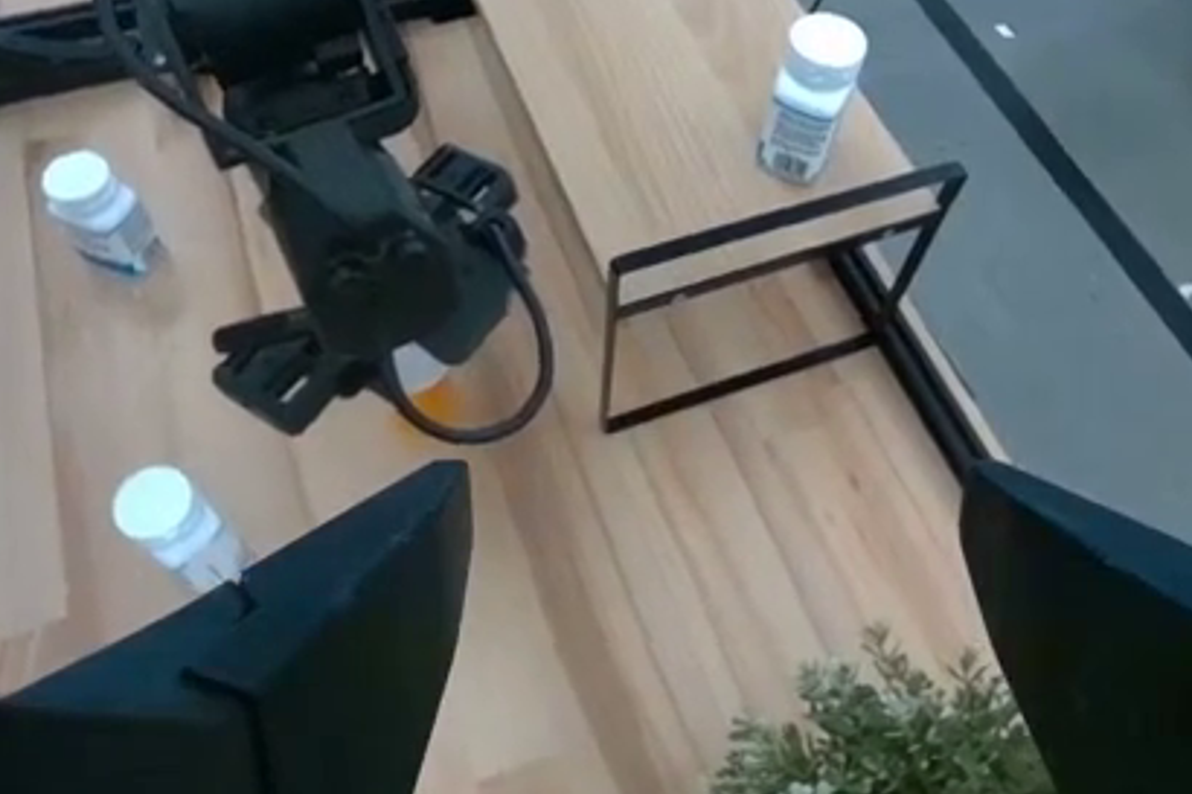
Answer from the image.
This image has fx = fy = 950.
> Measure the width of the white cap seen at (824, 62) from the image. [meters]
My estimate is 0.04 meters.
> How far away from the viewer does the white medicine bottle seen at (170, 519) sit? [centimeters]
The white medicine bottle seen at (170, 519) sits about 47 centimeters away.
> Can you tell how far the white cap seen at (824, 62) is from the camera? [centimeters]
It's about 47 centimeters away.
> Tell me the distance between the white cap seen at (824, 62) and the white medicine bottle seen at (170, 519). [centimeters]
Somewhere around 40 centimeters.
